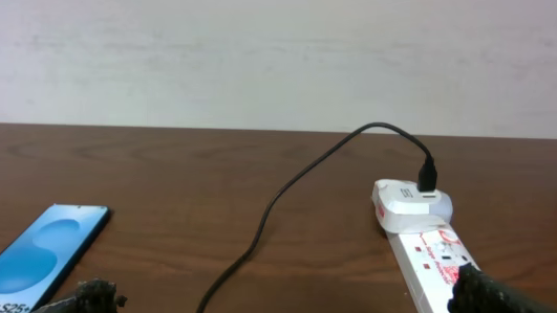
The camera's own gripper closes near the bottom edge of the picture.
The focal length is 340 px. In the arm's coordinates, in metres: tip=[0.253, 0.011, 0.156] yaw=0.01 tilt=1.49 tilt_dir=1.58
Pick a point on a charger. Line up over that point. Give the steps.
Charger: at (270, 209)
Going straight down, the gripper lands: below the image
Gap right in the image ≈ -0.004 m
Gap up in the image ≈ 0.268 m
Image right, in the arm's axes = (cos(yaw), sin(yaw)) = (cos(0.01), sin(0.01)) = (1.000, 0.010)
Image up, in the arm's axes = (-sin(yaw), cos(yaw)) = (-0.010, 1.000)
Move = gap right · image right + gap up · image up = -0.004 · (1.000, 0.010) + 0.268 · (-0.010, 1.000) = (-0.007, 0.268) m
New position = tip + move = (0.253, 0.011) + (-0.007, 0.268) = (0.246, 0.279) m
Distance to move = √((-0.007)² + 0.268²) = 0.268 m
Already lined up (within 0.02 m)? 0.268 ≥ 0.02, so no
